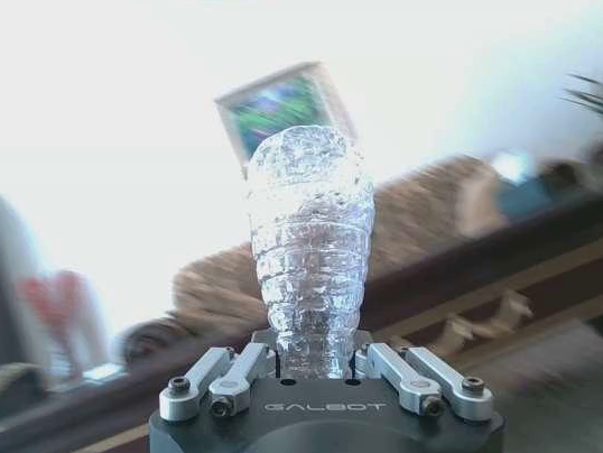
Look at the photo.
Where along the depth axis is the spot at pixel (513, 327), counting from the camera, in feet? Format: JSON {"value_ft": 2.5}
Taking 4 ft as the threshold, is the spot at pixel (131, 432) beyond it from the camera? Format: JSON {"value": false}
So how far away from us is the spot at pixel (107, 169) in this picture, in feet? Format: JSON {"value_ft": 10.0}
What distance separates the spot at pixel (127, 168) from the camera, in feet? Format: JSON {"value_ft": 10.0}
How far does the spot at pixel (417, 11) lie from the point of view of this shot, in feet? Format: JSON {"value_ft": 10.2}
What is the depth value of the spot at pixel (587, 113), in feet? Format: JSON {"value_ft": 9.7}
